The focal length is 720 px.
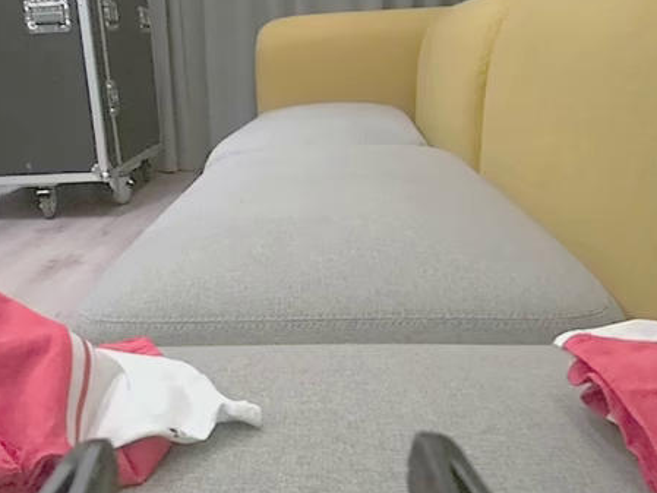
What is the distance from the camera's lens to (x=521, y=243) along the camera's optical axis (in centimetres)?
86.2

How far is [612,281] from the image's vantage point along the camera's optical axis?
2.674 feet

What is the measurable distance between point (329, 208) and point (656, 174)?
38.0 centimetres

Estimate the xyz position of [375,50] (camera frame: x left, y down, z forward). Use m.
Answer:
(-0.159, -0.683, 2.822)

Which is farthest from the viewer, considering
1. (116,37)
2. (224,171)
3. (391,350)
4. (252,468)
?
(116,37)

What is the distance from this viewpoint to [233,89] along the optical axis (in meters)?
3.690

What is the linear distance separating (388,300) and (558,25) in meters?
0.663

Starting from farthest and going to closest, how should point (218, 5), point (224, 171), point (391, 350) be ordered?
point (218, 5), point (224, 171), point (391, 350)

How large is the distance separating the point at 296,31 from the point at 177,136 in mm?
1097

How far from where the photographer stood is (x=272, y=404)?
37.9 centimetres

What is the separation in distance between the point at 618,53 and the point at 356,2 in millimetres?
2864

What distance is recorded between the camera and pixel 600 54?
0.954 meters

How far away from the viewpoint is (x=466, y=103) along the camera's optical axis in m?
1.768

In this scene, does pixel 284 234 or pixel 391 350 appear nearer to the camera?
pixel 391 350

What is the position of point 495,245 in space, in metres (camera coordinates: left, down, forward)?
(-0.183, 0.002, 0.839)

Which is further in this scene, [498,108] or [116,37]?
[116,37]

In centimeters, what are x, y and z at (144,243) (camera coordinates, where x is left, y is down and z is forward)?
(22.5, -0.4, 89.0)

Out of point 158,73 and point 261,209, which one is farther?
point 158,73

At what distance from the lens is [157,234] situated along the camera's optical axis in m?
0.932

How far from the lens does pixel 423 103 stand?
2475mm

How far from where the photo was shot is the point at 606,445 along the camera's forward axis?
346 mm

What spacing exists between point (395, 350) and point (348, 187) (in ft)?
2.150

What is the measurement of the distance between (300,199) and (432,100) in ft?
4.330
